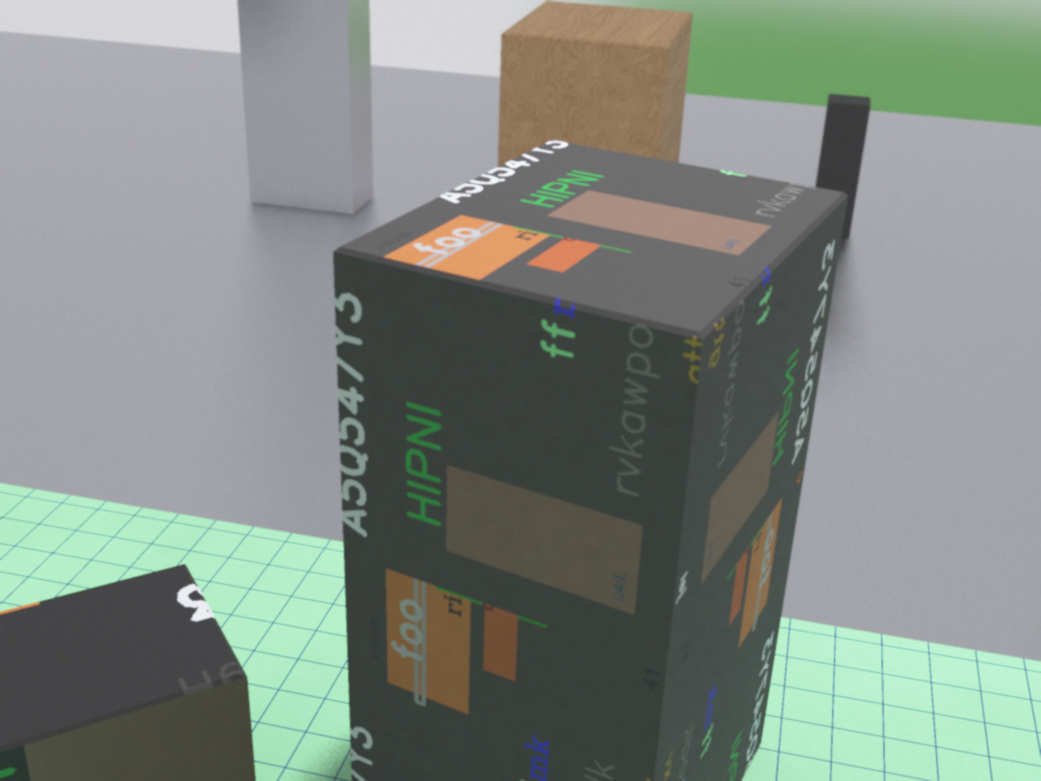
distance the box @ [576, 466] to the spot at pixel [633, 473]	1.0 cm
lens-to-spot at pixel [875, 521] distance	202.6 cm
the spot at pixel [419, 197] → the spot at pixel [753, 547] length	323.3 cm
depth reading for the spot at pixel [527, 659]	22.1 cm
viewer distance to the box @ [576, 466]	19.9 cm
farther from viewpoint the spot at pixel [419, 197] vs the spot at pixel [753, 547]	the spot at pixel [419, 197]
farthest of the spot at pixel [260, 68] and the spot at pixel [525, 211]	the spot at pixel [260, 68]
